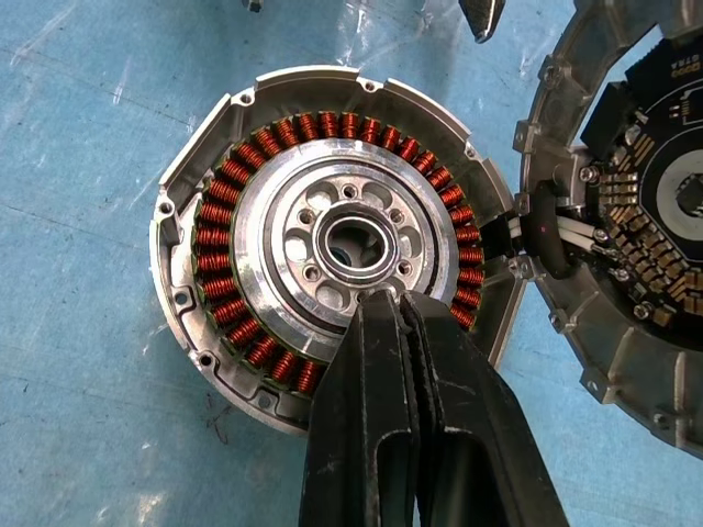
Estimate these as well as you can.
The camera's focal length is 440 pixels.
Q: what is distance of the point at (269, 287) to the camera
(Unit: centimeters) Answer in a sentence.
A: From the lens, the point at (269, 287) is about 9.9 cm away.
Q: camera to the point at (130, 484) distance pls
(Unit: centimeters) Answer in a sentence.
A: From the viewpoint of this photo, the point at (130, 484) is 10.2 cm away.
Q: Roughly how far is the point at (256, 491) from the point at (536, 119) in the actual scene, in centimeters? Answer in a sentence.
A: The direct distance between the point at (256, 491) and the point at (536, 119) works out to 11.6 cm.
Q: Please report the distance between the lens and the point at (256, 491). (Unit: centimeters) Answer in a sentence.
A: The point at (256, 491) lies at roughly 11.0 cm from the camera.
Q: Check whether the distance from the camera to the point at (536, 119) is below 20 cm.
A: yep
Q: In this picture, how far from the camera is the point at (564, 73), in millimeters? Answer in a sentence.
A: Looking through the camera, the point at (564, 73) is about 97 mm away.
